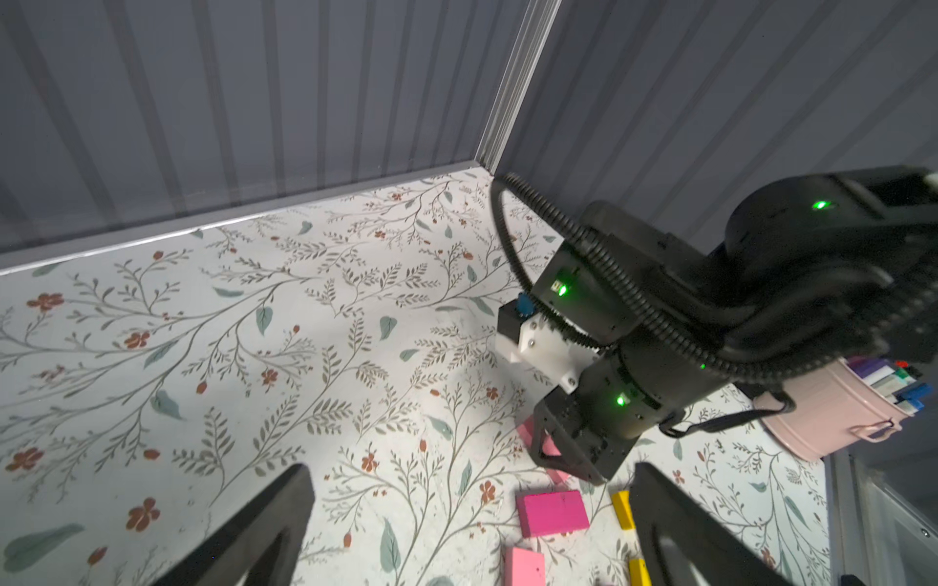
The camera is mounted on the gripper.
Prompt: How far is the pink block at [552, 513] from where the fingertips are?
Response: 9.4 inches

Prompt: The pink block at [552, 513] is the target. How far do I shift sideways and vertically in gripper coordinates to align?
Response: right by 2.8 inches and down by 7.8 inches

